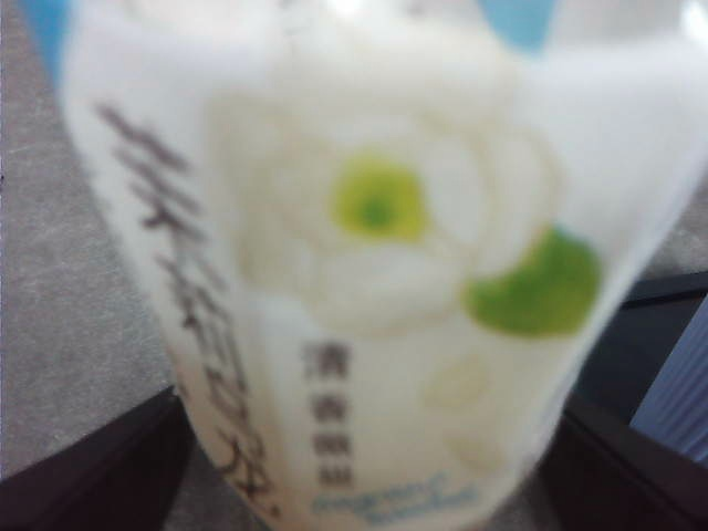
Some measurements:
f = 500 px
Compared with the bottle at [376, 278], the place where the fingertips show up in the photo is lower.
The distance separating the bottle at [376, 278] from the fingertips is 6cm.
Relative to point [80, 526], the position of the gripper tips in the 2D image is higher.
